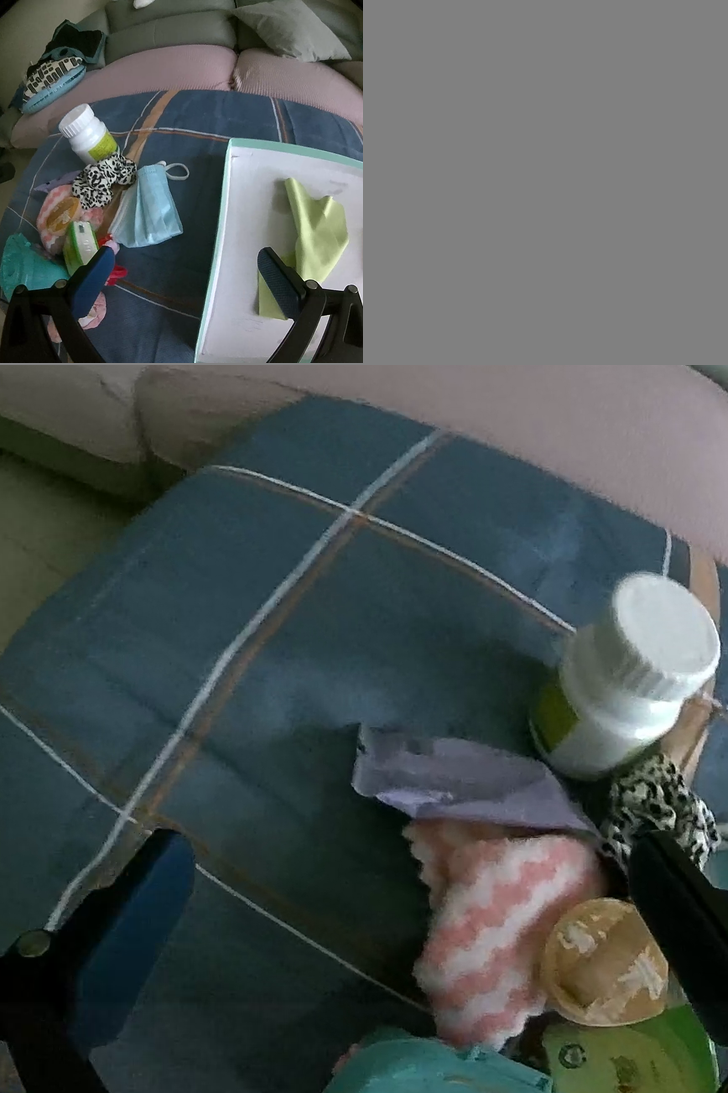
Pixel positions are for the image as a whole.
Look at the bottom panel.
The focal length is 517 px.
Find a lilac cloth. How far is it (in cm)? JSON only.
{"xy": [452, 772], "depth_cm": 21.2}
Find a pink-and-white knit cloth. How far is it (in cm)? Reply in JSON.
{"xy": [485, 917], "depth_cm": 16.3}
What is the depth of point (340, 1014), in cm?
17.3
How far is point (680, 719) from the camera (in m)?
0.26
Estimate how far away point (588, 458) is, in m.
0.40
